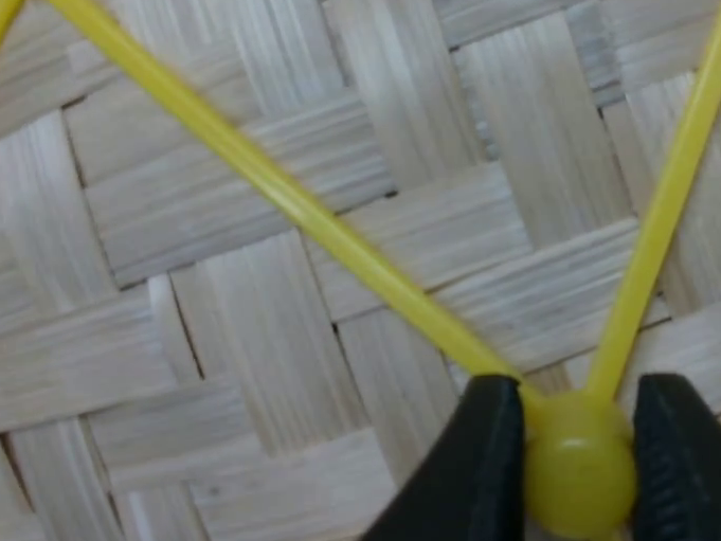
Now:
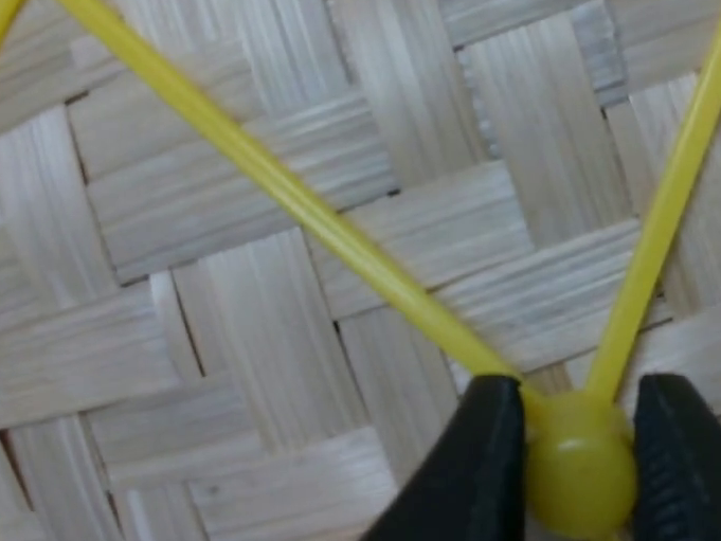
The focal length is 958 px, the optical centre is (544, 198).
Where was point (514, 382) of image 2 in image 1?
on the gripper
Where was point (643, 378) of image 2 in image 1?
on the gripper
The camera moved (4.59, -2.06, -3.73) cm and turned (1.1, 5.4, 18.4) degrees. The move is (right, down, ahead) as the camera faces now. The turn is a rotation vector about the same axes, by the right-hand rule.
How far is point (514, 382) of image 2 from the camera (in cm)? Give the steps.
In image 1: it moves with the camera, so can't triangulate
Depth: about 11.1 cm
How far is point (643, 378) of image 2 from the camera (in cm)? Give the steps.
In image 1: it moves with the camera, so can't triangulate
Depth: about 11.4 cm
